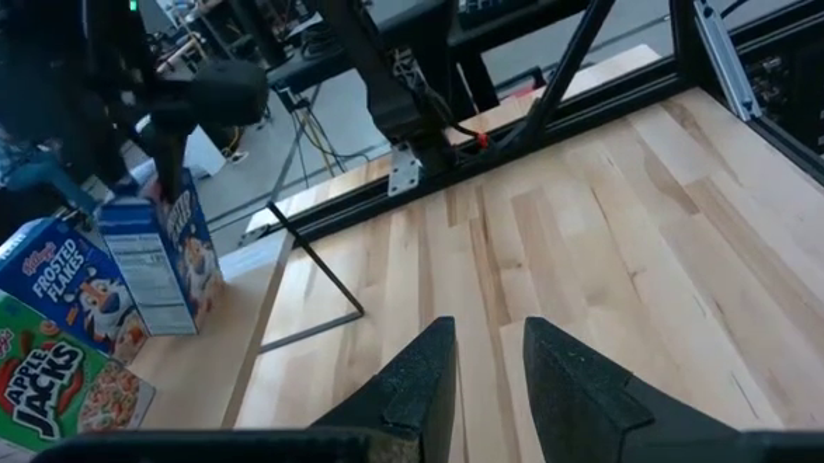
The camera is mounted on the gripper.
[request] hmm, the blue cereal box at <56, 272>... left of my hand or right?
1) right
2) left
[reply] 2) left
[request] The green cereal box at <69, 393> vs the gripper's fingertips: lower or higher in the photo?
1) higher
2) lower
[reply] 2) lower
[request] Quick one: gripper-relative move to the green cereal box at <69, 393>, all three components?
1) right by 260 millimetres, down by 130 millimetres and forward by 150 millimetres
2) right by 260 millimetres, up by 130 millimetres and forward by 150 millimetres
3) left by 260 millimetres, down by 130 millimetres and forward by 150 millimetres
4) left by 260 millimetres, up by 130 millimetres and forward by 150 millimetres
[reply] 3) left by 260 millimetres, down by 130 millimetres and forward by 150 millimetres
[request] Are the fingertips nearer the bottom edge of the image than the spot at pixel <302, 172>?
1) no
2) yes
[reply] 2) yes
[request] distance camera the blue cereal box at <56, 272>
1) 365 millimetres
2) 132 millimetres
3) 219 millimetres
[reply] 1) 365 millimetres
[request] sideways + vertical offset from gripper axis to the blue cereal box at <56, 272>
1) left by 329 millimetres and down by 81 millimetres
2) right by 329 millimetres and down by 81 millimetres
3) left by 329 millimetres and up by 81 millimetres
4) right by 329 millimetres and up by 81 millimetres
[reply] 1) left by 329 millimetres and down by 81 millimetres
